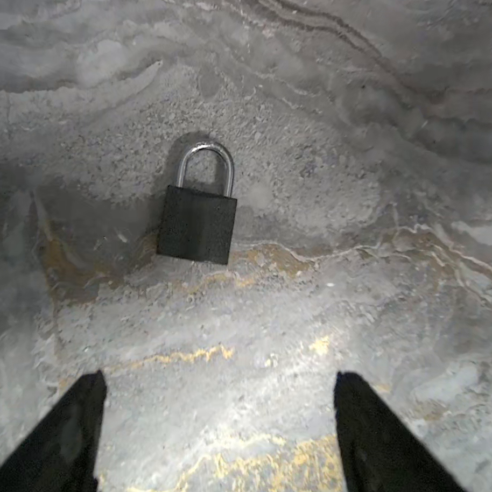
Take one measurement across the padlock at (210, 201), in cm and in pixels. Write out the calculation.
Actual span ≈ 3.1 cm
Edge pixels: (166, 195), (236, 206)
Span in the image = √((236 − 166)² + (206 − 195)²) = 71 px
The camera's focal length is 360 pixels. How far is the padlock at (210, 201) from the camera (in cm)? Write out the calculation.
Depth = focal length × actual span / span in the image = 360 × 3.1 / 71 = 15.7 cm
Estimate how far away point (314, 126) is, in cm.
18.0
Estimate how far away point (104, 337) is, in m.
0.16
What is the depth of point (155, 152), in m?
0.17
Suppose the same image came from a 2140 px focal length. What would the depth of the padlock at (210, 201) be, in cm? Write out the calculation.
Depth = focal length × actual span / span in the image = 2140 × 3.1 / 71 = 93.4 cm
